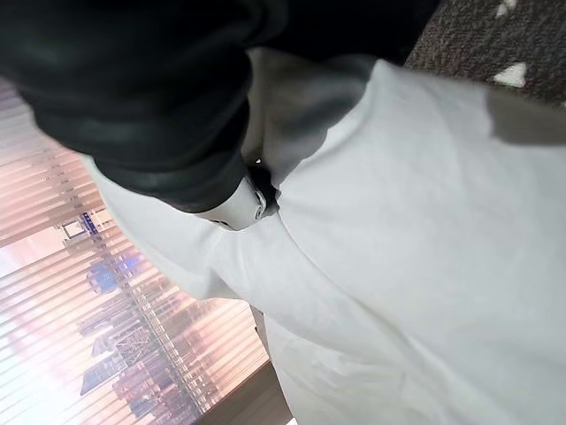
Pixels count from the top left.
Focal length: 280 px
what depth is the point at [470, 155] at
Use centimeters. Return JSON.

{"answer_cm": 9.3}

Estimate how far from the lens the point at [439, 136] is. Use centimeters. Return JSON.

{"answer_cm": 9.5}

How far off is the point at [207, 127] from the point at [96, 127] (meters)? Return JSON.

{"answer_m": 0.024}

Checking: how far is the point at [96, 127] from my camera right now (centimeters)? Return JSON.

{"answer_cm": 6.2}

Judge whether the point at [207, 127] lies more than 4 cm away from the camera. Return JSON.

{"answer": true}

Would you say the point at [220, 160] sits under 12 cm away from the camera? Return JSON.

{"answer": true}

